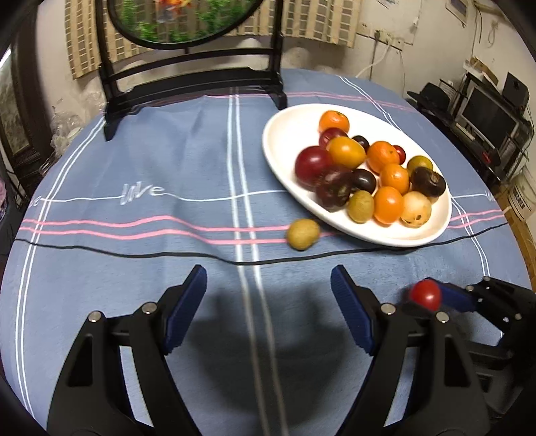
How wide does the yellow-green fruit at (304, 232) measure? 28 millimeters
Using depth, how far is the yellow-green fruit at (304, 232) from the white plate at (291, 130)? 156 millimeters
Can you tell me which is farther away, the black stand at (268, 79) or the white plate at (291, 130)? the black stand
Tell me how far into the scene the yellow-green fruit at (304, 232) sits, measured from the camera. 162 millimeters
